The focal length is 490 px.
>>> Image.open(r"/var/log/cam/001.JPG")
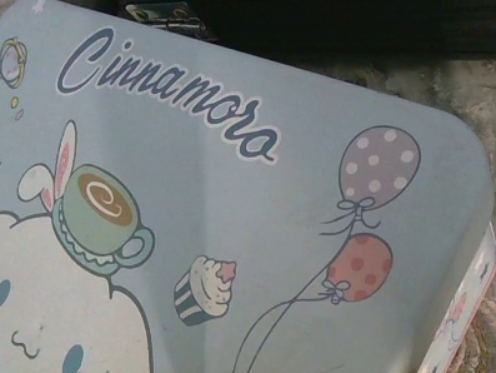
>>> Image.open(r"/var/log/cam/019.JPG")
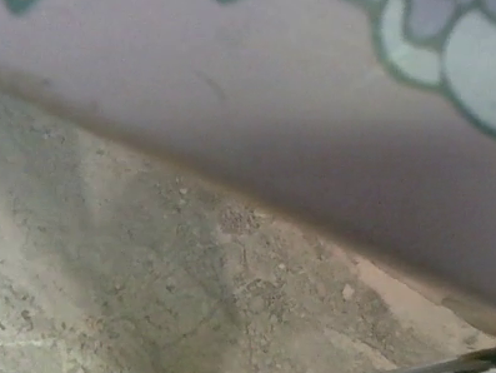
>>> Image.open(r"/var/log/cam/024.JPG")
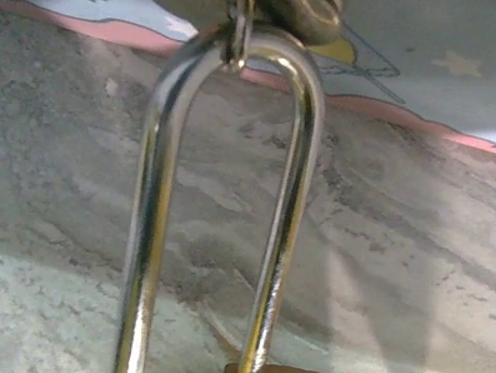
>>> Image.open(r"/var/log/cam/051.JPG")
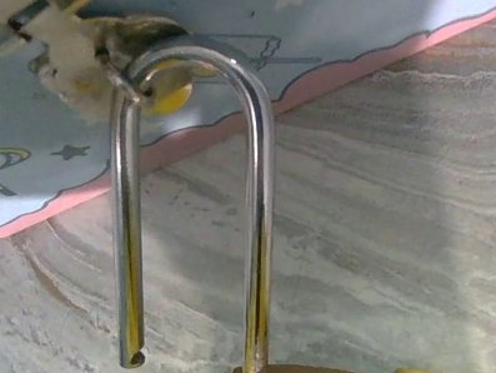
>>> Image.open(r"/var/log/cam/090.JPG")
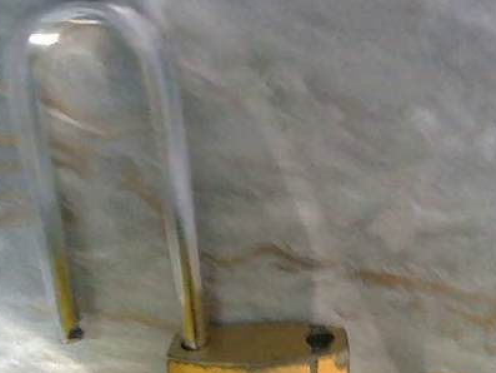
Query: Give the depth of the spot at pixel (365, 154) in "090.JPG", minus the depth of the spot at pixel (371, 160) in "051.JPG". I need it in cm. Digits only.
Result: -2.3
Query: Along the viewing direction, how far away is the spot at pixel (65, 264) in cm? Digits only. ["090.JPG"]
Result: 8.6
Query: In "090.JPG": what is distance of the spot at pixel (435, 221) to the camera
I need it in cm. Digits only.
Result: 8.0
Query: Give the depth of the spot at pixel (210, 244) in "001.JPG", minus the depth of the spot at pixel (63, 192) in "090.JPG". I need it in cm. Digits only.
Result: 2.1
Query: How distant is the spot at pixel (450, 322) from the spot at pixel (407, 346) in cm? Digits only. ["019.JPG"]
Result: 1.0
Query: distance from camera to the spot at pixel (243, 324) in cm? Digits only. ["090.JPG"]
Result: 8.7
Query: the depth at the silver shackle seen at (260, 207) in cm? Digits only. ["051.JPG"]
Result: 7.4
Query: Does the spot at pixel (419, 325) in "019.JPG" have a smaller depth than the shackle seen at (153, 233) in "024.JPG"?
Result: no
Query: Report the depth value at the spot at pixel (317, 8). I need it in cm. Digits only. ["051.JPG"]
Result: 7.8
